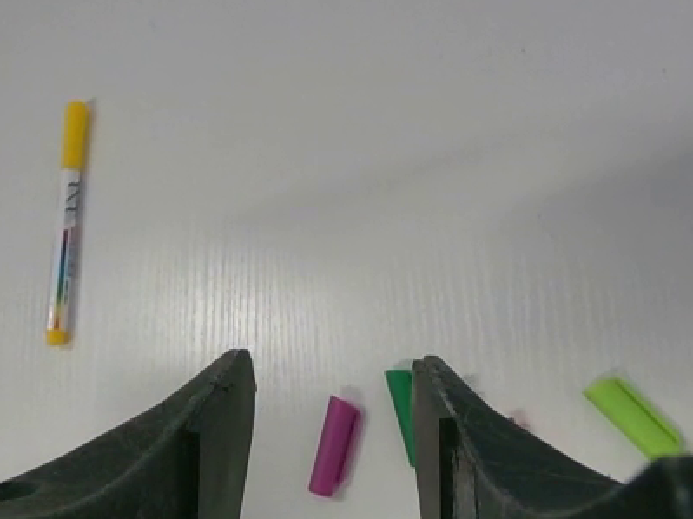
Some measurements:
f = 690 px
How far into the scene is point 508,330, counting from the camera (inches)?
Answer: Roughly 11.0 in
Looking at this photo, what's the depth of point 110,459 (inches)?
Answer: Roughly 3.3 in
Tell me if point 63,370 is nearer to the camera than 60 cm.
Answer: Yes
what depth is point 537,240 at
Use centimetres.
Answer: Roughly 28.6 cm
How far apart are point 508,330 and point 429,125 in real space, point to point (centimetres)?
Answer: Roughly 10.3 cm
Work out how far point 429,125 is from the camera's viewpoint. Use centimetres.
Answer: Roughly 32.0 cm
